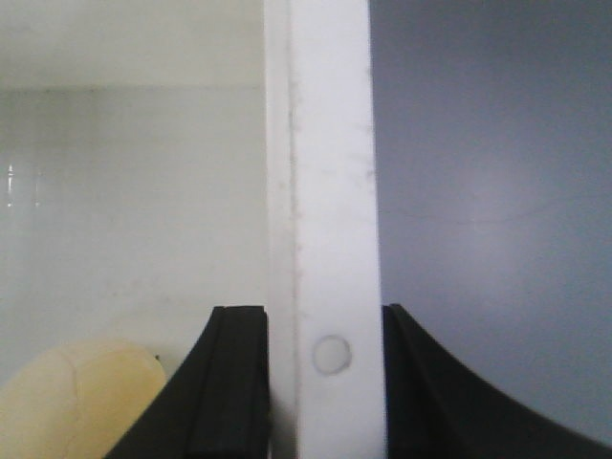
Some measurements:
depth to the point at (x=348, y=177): 8 centimeters
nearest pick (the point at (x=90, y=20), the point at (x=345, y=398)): the point at (x=345, y=398)
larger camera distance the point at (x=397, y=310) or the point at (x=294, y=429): the point at (x=397, y=310)
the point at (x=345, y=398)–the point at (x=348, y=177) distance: 4 centimeters
